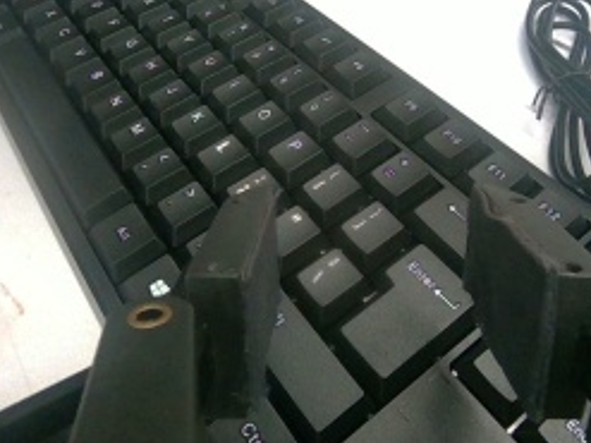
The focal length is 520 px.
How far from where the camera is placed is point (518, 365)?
79 millimetres

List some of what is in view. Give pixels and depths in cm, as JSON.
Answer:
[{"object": "coil", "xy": [580, 101], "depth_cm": 17.8}, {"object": "keyboard", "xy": [180, 92], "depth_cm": 18.9}]

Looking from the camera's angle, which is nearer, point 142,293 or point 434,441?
point 434,441

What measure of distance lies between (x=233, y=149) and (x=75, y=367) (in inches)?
3.13

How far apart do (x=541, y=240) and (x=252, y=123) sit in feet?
0.384

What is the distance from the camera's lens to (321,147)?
0.171 m

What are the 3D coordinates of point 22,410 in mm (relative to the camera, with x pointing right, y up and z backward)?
(-32, -22, -64)

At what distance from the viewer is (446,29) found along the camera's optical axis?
231mm

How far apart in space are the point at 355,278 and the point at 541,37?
148 mm

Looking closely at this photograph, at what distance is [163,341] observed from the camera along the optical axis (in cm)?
6.7

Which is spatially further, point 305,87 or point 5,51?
point 5,51

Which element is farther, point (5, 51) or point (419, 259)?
point (5, 51)

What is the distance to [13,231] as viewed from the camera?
18.7cm

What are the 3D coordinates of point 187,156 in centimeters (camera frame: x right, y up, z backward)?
(-3.6, 2.2, -17.6)

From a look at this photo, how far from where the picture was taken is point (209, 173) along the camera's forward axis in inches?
6.51

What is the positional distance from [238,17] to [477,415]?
0.567 feet

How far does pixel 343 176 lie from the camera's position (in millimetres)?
157

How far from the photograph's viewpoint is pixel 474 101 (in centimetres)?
20.2
